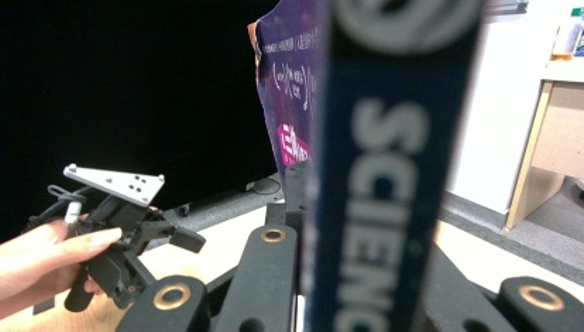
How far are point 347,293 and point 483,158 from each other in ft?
5.134

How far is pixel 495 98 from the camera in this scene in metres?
1.264

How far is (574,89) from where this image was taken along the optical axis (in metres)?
1.058

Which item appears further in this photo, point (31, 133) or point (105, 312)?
point (31, 133)

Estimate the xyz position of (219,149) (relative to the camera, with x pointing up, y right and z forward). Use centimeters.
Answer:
(7.9, -34.1, 144.3)

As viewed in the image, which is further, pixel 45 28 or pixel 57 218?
pixel 45 28

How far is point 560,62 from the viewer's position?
43.57 inches

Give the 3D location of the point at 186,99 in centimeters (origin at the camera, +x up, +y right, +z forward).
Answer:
(27.3, -43.2, 126.1)

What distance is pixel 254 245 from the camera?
0.072 meters

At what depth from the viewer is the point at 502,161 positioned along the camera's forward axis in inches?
51.00

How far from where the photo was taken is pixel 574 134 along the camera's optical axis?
1.089 metres

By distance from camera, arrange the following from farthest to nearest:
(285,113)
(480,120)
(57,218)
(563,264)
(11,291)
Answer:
(480,120) → (563,264) → (57,218) → (11,291) → (285,113)

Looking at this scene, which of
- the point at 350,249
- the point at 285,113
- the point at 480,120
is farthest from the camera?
the point at 480,120

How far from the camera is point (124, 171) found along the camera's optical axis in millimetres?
1216

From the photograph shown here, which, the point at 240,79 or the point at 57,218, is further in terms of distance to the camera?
the point at 240,79

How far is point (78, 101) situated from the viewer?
1.033m

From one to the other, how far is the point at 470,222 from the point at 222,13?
4.707 feet

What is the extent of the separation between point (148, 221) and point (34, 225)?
101 millimetres

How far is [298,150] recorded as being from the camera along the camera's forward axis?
0.459 ft

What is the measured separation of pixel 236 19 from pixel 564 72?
4.067ft

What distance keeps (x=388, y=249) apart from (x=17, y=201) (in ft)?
4.506

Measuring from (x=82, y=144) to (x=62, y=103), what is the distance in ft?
0.497

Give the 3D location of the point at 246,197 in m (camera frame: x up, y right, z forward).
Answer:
(-0.172, -0.253, 1.698)
